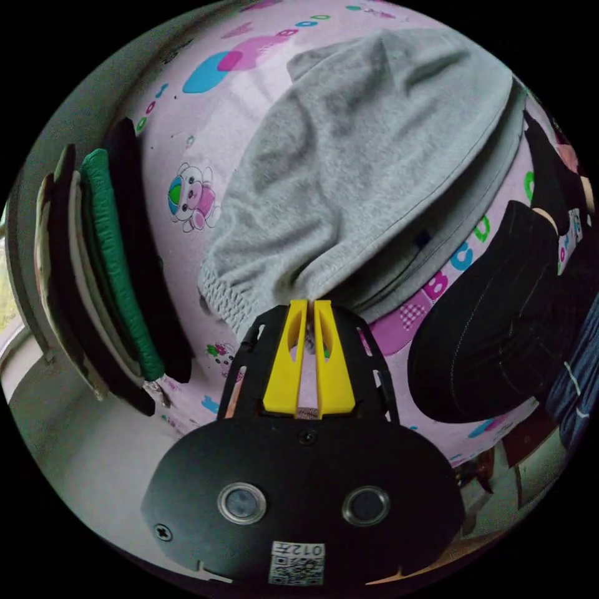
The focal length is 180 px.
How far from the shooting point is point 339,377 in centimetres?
7.2

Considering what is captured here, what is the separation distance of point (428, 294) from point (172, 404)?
1.02 metres

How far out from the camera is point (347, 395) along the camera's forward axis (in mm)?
65

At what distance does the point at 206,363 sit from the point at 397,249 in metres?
0.44

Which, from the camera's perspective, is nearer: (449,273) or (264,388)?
(264,388)

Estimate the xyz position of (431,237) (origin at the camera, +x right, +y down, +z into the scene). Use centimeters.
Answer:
(15.9, -8.2, 17.1)

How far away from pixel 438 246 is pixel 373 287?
104 mm

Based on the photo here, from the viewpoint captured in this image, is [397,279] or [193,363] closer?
[397,279]

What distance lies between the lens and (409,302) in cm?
21.4

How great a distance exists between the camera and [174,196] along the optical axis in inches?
8.49

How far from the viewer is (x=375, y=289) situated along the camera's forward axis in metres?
0.20

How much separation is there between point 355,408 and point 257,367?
46mm

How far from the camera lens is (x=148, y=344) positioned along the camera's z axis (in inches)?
10.49

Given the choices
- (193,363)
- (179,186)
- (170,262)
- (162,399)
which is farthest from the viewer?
(162,399)

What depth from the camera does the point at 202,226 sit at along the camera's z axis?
230mm

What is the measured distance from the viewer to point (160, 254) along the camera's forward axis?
27.1cm

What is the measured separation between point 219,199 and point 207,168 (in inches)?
2.27

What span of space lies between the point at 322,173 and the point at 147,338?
40.7 cm

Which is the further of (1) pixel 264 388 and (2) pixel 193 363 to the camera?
(2) pixel 193 363

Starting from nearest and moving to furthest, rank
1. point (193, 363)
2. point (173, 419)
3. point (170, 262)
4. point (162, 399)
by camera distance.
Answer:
point (170, 262), point (193, 363), point (162, 399), point (173, 419)

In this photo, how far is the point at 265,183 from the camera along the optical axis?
180mm

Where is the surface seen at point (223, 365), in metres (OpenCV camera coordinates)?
(-0.176, 0.137, 0.359)

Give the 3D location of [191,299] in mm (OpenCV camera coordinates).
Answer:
(-211, -10, 298)
